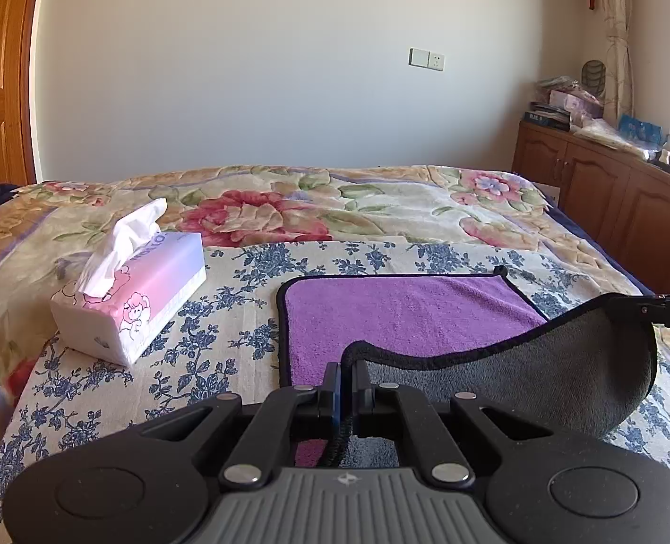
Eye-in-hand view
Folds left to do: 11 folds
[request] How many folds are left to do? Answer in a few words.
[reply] 11 folds
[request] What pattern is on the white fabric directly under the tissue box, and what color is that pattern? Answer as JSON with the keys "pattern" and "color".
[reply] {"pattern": "floral", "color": "blue"}
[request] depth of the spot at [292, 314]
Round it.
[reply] 32 cm
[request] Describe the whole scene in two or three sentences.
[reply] A bed covered in floral fabrics stands in a room with a plain pale wall. A purple and grey cloth with black edging is partly folded on the bed, with a tissue box to its left and a dark gripper in the foreground. Wooden cabinets with assorted items on top stand at the right.
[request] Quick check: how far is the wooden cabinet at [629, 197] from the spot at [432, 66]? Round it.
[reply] 102 cm
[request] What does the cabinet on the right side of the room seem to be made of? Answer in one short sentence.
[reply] It seems to be made of wood.
